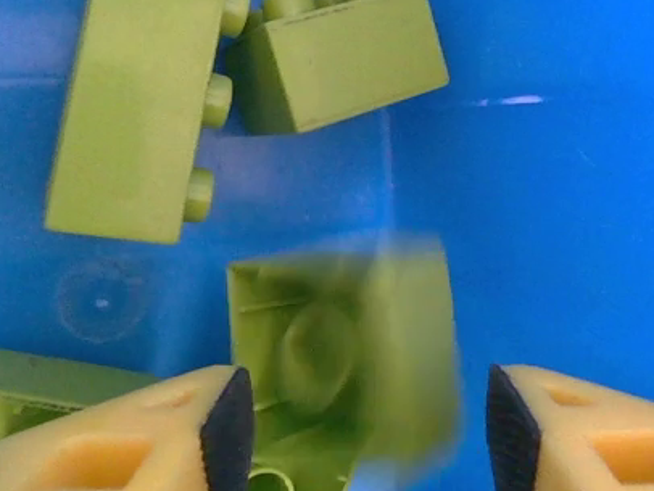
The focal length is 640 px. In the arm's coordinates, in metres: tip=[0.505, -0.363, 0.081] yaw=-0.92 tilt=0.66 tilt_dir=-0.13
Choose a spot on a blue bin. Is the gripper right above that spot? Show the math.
Blue bin: pixel (632, 61)
Going straight down, the gripper lands at: (275, 335)
Offset right in the image: about 0.029 m
Offset up in the image: about 0.048 m
Image right, in the arm's axes = (cos(yaw), sin(yaw)) = (cos(-0.92), sin(-0.92)) = (0.606, -0.796)
Image up, in the arm's axes = (-sin(yaw), cos(yaw)) = (0.796, 0.606)
Move = offset right * image right + offset up * image up = 0.029 * (0.606, -0.796) + 0.048 * (0.796, 0.606) = (0.056, 0.006) m
New position = tip + move = (0.505, -0.363) + (0.056, 0.006) = (0.561, -0.357) m
Distance to move = sqrt(0.056^2 + 0.006^2) = 0.056 m
Lined up (within 0.02 m)? 0.056 >= 0.02, so no
